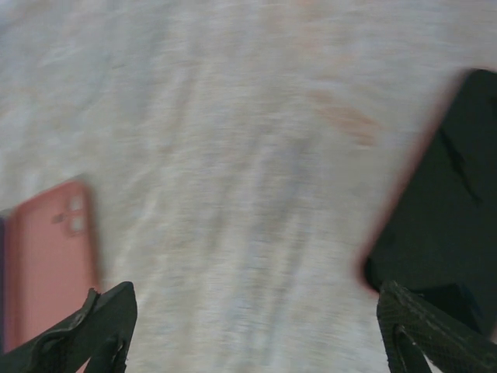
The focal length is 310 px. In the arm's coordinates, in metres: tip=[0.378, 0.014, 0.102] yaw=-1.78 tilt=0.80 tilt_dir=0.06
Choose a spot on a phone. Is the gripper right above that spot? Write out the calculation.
Phone: pixel (50, 254)
Going straight down, the gripper lands at: (299, 291)
Error right in the picture ≈ -0.193 m
Error up in the picture ≈ 0.026 m
Picture right, in the arm's axes = (cos(yaw), sin(yaw)) = (cos(-1.78), sin(-1.78)) = (-0.208, -0.978)
Picture up, in the arm's axes = (-sin(yaw), cos(yaw)) = (0.978, -0.208)
Move = error right × picture right + error up × picture up = -0.193 × (-0.208, -0.978) + 0.026 × (0.978, -0.208) = (0.066, 0.183) m
New position = tip + move = (0.378, 0.014) + (0.066, 0.183) = (0.444, 0.197) m
Length of the move = √(0.066² + 0.183²) = 0.195 m
Lined up (within 0.02 m)? 0.195 ≥ 0.02, so no
